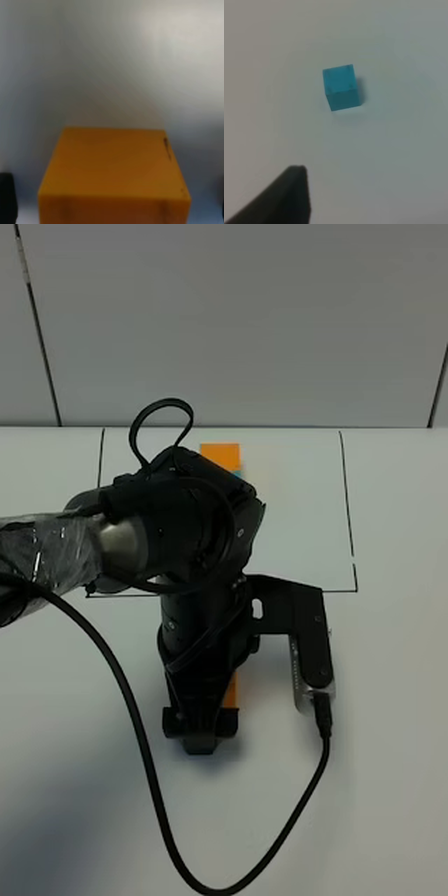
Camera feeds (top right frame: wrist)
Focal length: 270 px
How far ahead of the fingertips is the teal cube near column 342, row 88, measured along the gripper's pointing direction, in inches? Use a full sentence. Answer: For the fingertips to be even with the teal cube near column 342, row 88, the arm must advance 9.6 inches.
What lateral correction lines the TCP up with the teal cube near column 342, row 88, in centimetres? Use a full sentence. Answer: The left/right gap between the gripper fingers and the teal cube near column 342, row 88 measures 4.2 centimetres to the left.
